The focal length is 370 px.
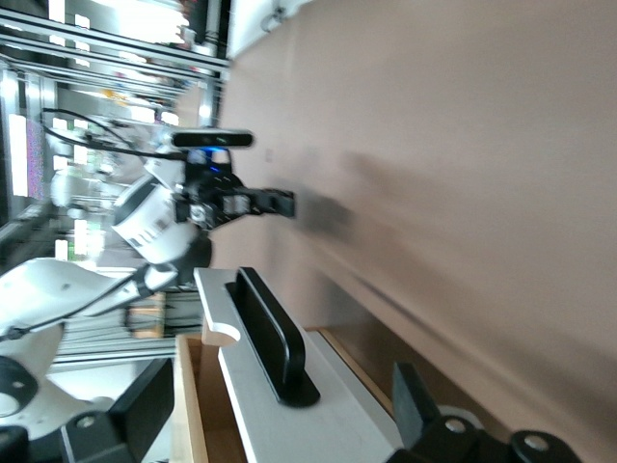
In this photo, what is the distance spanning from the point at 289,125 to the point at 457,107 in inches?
16.96

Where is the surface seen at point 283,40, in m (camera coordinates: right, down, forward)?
(-0.055, -0.395, 0.760)

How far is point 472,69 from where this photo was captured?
0.308 meters

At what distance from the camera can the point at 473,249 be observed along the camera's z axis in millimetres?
301

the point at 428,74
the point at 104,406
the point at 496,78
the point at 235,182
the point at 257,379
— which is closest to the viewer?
the point at 257,379

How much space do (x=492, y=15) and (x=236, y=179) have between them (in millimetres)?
329

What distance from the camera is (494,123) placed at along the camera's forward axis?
0.941 ft

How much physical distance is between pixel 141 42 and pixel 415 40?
1.225m

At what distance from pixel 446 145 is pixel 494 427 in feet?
0.759

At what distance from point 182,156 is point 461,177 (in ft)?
1.061

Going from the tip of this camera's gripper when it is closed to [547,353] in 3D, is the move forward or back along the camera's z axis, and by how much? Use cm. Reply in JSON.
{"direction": "forward", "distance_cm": 7.7}

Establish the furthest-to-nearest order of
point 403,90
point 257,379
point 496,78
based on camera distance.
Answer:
point 403,90, point 496,78, point 257,379

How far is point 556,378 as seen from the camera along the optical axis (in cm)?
23.4

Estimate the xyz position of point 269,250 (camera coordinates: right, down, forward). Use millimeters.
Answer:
(-88, 37, 797)

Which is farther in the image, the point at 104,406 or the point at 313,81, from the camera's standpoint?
the point at 104,406

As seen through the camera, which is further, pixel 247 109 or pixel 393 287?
pixel 247 109

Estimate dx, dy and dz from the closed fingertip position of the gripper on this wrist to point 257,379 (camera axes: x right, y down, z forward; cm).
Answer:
(-2.5, 3.8, 8.4)

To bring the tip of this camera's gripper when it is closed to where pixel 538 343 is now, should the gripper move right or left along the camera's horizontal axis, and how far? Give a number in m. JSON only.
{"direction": "right", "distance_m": 0.162}

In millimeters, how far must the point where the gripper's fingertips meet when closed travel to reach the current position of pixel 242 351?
122

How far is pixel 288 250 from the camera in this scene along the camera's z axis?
0.692m

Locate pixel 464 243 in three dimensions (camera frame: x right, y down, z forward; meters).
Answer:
(0.127, 0.009, 0.310)

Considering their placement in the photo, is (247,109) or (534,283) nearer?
(534,283)

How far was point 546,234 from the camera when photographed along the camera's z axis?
0.801ft

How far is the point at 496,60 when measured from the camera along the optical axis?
0.943 ft

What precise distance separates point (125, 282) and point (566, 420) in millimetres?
554

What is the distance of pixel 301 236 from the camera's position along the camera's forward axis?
0.640 m

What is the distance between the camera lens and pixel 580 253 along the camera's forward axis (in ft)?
0.733
